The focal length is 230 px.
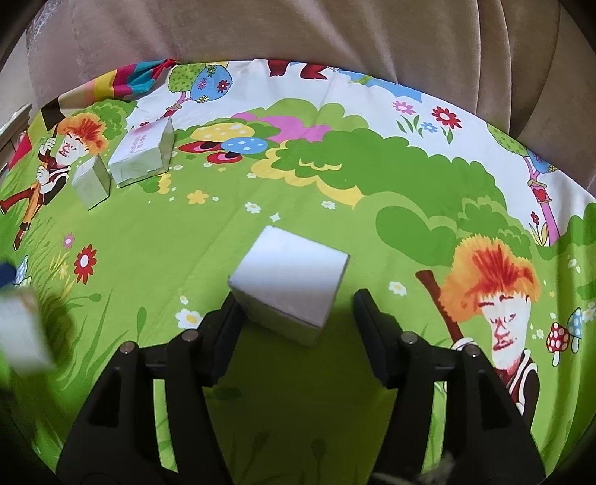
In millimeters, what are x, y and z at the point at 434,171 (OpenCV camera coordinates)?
(139, -64, 203)

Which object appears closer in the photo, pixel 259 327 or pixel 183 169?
pixel 259 327

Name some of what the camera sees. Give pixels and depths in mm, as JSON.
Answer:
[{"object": "white cube", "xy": [288, 283], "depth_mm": 86}]

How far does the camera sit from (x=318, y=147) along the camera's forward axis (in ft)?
0.752

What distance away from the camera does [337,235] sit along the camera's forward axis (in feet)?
0.510

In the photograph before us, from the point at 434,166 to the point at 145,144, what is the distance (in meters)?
0.302

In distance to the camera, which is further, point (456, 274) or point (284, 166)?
point (284, 166)

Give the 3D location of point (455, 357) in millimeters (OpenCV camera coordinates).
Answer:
(60, 48, 64)

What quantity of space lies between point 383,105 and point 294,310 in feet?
0.919

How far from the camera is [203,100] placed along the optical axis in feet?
1.106

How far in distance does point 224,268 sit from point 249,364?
0.061 meters

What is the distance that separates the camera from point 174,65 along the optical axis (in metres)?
0.341

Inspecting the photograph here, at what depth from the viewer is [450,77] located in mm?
202

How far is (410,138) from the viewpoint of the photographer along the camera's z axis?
0.232 meters

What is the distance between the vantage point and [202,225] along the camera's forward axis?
0.160 metres

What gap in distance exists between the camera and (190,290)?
0.126 meters

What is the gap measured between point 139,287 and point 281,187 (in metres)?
0.135

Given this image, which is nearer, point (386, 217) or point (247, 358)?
point (247, 358)
